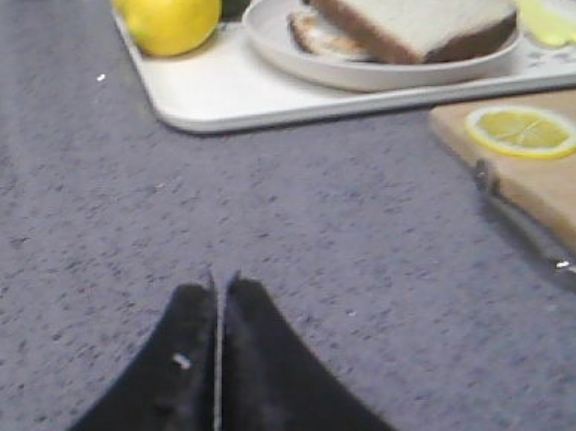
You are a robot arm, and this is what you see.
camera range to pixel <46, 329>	29.0 cm
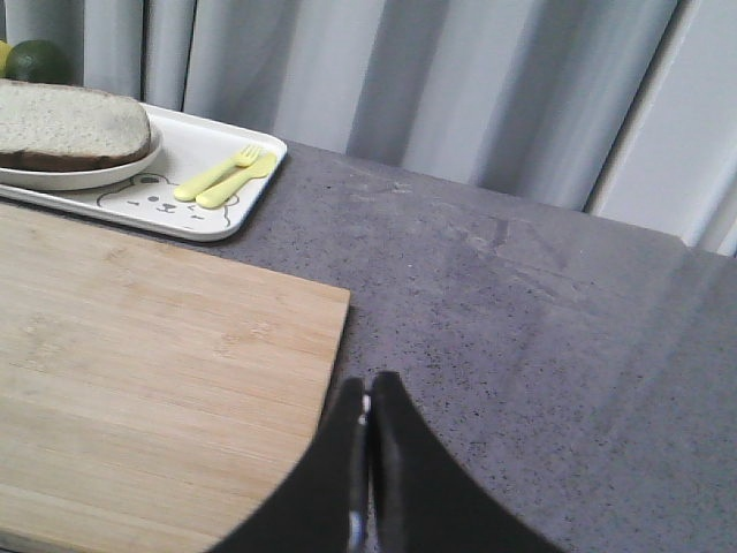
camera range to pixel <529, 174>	73.3 cm
